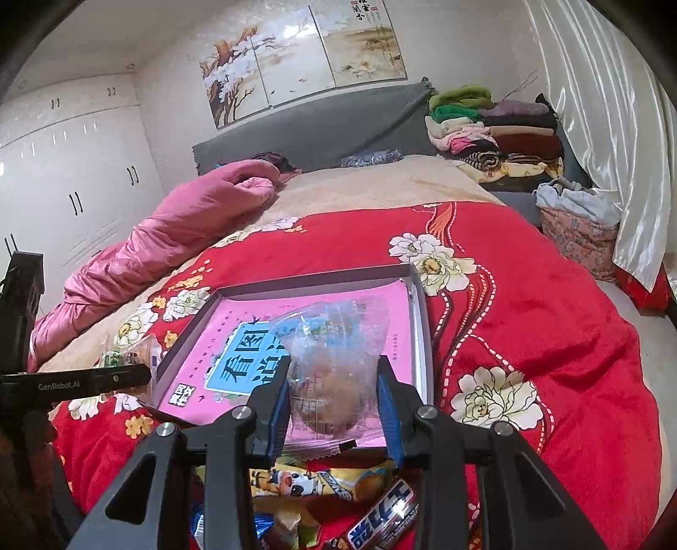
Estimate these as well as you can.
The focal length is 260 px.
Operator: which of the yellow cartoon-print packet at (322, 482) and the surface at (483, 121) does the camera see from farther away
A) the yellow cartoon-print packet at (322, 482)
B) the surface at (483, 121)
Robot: B)
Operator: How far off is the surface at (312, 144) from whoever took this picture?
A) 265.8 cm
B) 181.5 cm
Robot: B)
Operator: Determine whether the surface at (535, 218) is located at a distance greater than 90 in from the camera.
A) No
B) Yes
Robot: A)
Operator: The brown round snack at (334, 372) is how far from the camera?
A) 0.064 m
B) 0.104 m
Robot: B)
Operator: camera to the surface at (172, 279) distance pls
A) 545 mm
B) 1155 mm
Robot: A)
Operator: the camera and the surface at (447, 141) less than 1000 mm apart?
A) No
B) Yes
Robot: A)
